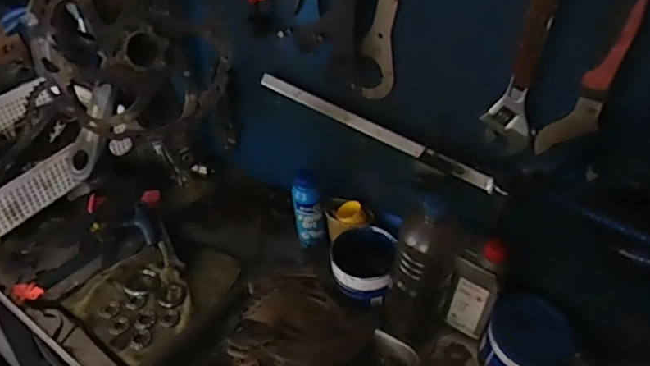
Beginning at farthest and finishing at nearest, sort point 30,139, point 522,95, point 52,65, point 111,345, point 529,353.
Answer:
1. point 30,139
2. point 111,345
3. point 529,353
4. point 522,95
5. point 52,65

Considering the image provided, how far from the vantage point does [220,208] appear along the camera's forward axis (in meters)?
0.963

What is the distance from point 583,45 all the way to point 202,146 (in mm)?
721

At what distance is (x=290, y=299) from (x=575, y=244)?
0.383 meters

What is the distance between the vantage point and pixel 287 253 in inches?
34.84

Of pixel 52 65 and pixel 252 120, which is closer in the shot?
pixel 52 65

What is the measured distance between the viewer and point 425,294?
672 millimetres

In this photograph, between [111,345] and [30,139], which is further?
[30,139]

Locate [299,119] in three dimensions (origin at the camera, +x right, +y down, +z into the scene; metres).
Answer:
(-0.040, -0.101, 0.841)

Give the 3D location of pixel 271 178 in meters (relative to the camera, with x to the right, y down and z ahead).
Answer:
(-0.097, -0.008, 0.967)

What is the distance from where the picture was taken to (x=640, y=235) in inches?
20.97

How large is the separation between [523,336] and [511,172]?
0.214 m

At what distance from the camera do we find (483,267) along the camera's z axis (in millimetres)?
675

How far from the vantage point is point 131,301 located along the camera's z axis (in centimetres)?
80.8

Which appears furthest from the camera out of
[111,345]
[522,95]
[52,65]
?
[111,345]

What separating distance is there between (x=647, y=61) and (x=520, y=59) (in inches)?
5.66

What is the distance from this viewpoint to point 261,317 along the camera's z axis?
29.40 inches

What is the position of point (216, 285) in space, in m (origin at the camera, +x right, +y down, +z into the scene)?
(-0.171, 0.161, 0.837)

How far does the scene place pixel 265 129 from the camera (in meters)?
0.908

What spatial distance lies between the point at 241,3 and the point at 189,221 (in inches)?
15.39

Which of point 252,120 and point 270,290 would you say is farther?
point 252,120

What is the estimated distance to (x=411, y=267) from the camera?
63.4 centimetres

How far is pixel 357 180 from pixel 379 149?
0.095m
